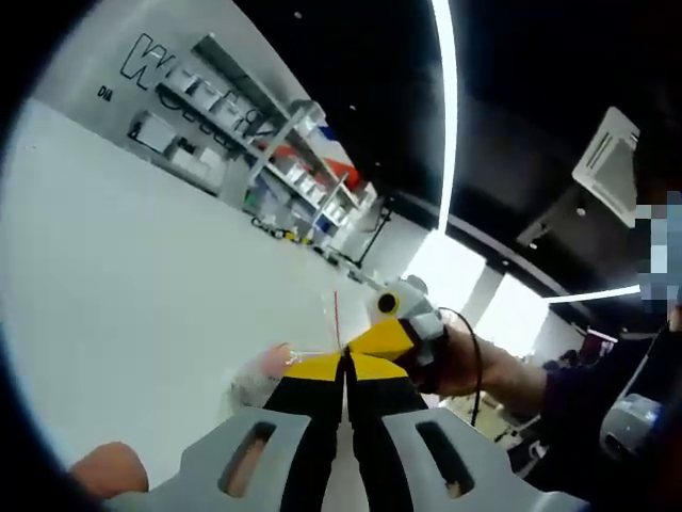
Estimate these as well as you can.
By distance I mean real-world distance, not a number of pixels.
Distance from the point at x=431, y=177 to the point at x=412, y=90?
I get 1.912 m.
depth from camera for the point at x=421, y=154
The depth is 3.290 m.
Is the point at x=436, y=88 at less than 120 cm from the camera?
no
